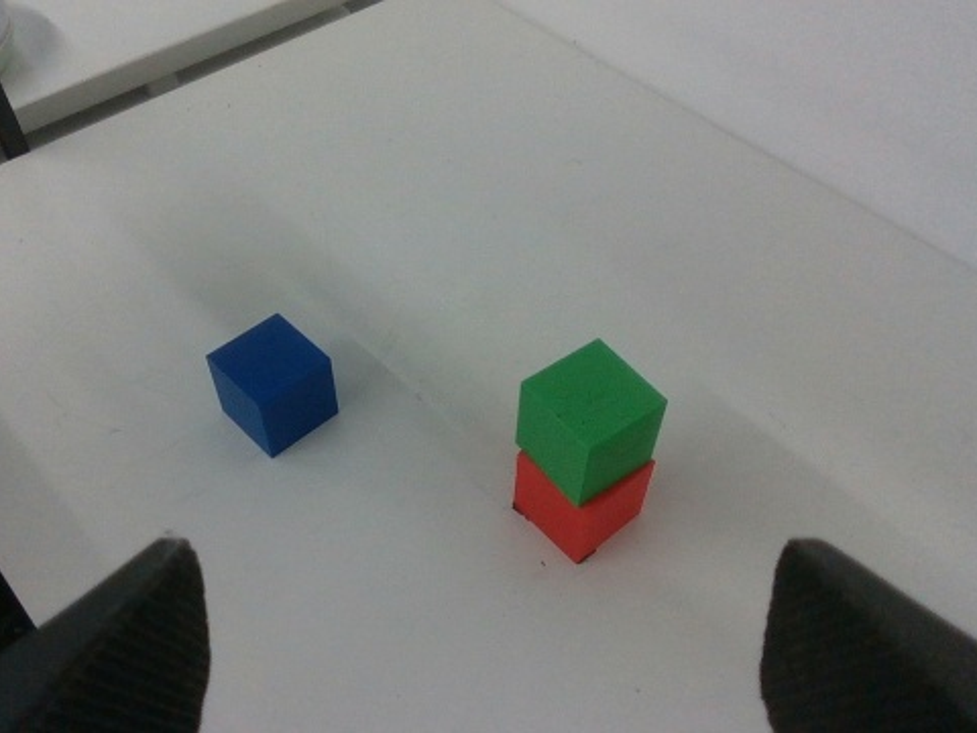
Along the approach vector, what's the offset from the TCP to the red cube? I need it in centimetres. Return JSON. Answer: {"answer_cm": 30.2}
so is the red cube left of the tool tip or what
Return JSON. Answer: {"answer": false}
